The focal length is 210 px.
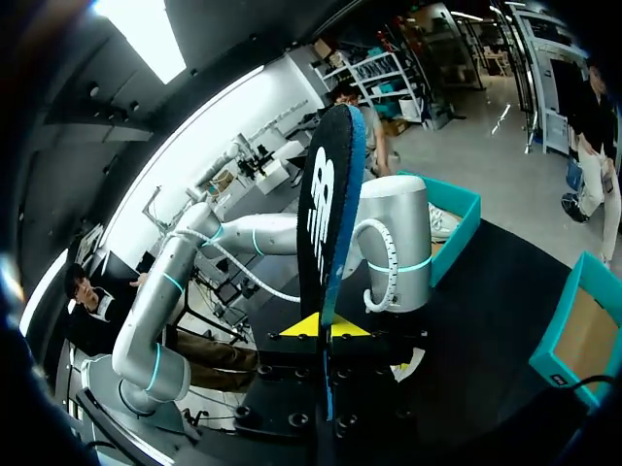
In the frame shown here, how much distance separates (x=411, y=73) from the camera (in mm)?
2185

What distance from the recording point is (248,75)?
3115 millimetres

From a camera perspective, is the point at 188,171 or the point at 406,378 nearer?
the point at 406,378

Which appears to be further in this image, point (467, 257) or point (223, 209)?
point (223, 209)

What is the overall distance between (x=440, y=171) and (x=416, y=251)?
2.268 metres

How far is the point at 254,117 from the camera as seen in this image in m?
3.704

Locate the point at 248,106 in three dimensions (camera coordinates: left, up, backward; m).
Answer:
(1.705, 2.905, -3.539)

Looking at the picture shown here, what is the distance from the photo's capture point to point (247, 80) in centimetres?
324.1

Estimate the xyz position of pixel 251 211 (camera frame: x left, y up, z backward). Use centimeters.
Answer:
(71.0, 26.4, -183.0)

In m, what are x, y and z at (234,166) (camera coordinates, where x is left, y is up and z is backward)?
(1.984, 1.573, -3.912)

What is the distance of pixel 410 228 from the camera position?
9.16 inches

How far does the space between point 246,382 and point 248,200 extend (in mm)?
1821

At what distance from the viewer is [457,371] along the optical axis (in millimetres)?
358

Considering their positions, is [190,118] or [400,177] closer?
[400,177]

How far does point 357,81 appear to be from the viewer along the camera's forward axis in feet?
9.881

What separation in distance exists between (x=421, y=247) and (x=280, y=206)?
138.6cm

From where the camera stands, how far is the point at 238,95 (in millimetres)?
3335

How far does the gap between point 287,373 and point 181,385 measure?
1.313ft

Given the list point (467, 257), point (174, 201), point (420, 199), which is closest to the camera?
point (420, 199)

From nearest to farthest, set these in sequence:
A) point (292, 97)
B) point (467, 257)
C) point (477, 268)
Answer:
point (477, 268)
point (467, 257)
point (292, 97)

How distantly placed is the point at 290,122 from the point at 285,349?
4.919m

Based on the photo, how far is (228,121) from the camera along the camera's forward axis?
350.1cm

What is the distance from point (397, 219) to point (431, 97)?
341.2cm
